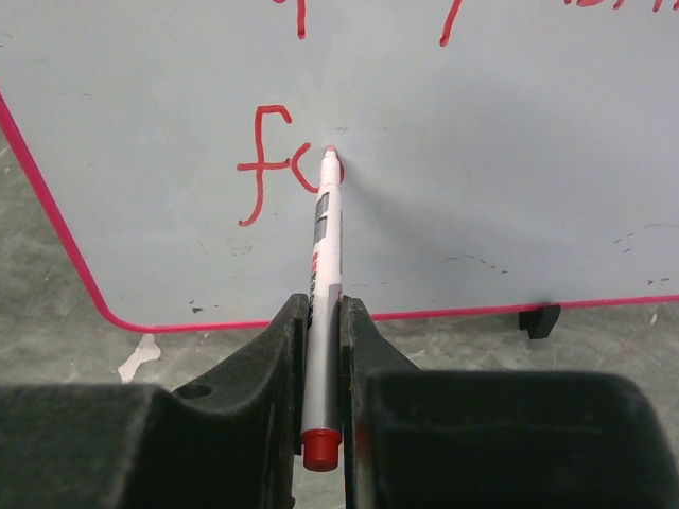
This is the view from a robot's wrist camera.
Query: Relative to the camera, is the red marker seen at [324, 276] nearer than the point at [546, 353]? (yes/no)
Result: Yes.
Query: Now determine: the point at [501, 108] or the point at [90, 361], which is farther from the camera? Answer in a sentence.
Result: Of the pair the point at [501, 108] and the point at [90, 361], the one farther out is the point at [90, 361].
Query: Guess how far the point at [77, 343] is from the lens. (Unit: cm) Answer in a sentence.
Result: Seen from the camera, the point at [77, 343] lies at a depth of 29.4 cm.
